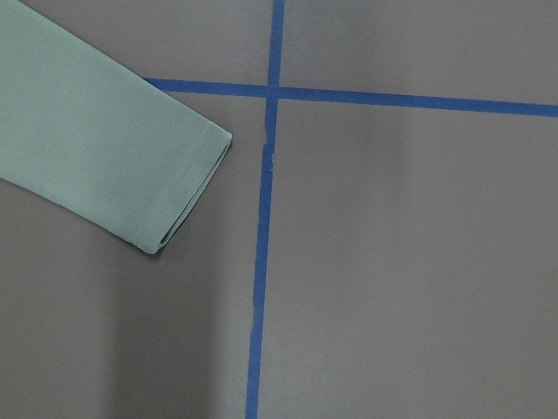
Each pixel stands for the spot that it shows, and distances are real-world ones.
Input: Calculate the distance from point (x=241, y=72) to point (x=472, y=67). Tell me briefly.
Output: approx 20.1 cm
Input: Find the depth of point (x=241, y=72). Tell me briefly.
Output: Looks like 34.9 cm.
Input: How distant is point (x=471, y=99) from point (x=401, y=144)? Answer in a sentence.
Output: They're about 7.2 cm apart.
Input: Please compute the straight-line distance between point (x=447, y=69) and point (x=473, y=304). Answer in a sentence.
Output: My estimate is 20.5 cm.
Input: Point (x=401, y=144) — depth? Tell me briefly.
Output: 35.0 cm.
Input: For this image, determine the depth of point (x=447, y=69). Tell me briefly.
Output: 35.0 cm or so.
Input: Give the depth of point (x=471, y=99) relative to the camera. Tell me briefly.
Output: Estimated at 35.0 cm.
